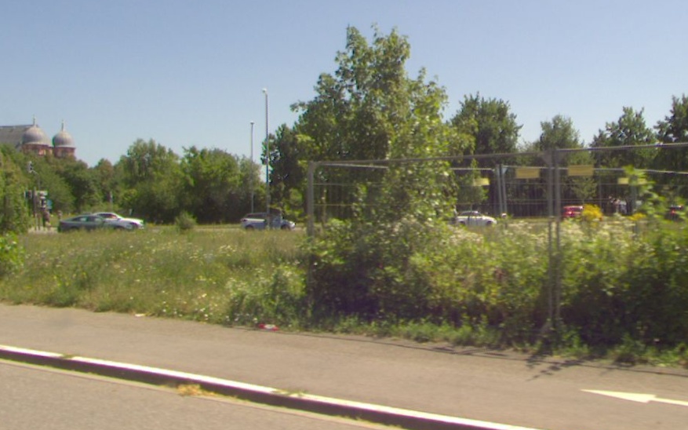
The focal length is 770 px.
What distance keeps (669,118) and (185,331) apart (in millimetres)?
60484

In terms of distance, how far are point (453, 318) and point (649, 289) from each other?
2.39 meters

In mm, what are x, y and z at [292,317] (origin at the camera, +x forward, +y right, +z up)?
(9641, -606, -1203)

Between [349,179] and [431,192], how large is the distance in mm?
8527

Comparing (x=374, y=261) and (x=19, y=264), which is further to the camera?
(x=19, y=264)

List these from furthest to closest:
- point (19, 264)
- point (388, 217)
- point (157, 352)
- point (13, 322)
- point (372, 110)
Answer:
point (372, 110), point (19, 264), point (13, 322), point (388, 217), point (157, 352)

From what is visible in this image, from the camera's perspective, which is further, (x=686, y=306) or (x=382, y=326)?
(x=382, y=326)

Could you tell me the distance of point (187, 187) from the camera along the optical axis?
266 ft

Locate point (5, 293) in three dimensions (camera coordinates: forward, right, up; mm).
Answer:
(13698, -5551, -1256)

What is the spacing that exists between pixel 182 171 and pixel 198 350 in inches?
2832

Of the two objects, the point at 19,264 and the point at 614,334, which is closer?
the point at 614,334

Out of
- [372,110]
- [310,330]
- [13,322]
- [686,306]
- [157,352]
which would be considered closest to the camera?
[686,306]

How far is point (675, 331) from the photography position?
7.01 metres

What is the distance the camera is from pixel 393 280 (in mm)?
9613

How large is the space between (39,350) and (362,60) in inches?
406

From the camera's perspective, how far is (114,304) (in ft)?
38.6

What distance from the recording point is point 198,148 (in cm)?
8033

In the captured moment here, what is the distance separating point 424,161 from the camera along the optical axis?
8.89 meters

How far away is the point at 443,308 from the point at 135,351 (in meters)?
3.32

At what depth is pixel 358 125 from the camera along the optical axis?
17864 mm

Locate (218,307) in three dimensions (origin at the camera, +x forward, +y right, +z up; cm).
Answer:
(1038, -160, -117)

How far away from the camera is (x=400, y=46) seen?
16.9 meters

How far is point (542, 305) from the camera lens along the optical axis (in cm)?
791
